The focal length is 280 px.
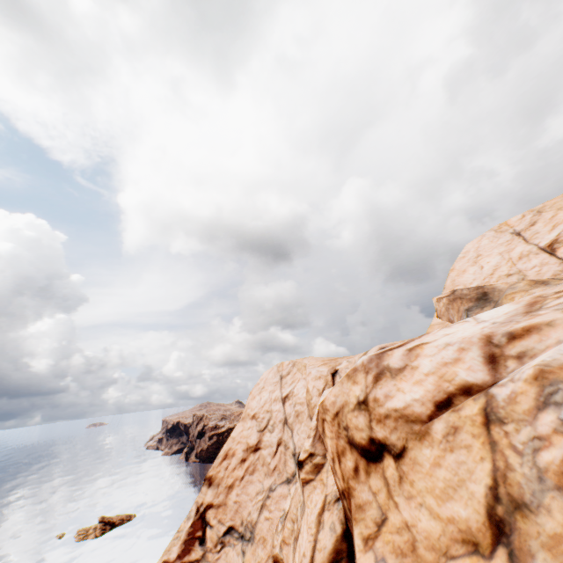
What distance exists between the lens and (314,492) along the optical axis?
18.2 metres

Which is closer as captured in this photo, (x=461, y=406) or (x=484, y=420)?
(x=484, y=420)

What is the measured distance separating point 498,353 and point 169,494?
86975 millimetres

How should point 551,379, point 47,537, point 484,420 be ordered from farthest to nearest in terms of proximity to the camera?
point 47,537, point 484,420, point 551,379

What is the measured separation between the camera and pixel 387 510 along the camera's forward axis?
11070mm

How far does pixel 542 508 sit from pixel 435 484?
10.4 ft

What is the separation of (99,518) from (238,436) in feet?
123

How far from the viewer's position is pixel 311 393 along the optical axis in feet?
126

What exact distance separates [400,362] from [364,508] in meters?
6.39

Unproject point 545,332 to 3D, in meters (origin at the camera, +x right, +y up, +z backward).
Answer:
(8.87, -1.73, -9.45)

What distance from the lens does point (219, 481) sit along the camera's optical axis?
4447 centimetres

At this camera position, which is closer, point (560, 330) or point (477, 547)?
point (477, 547)

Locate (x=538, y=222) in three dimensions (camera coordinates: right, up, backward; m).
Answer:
(27.41, 6.32, -29.98)

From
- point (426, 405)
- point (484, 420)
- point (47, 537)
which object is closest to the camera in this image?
point (484, 420)

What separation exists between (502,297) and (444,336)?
17.1m

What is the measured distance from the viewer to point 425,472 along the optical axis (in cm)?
995

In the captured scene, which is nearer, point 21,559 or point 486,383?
point 486,383

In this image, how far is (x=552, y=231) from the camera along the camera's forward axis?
1095 inches

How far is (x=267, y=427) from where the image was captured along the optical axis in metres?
44.9

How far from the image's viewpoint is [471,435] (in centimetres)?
896

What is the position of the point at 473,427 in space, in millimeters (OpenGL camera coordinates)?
(6129, -4671, -8977)

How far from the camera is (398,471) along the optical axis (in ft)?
35.9

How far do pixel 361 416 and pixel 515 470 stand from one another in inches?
230
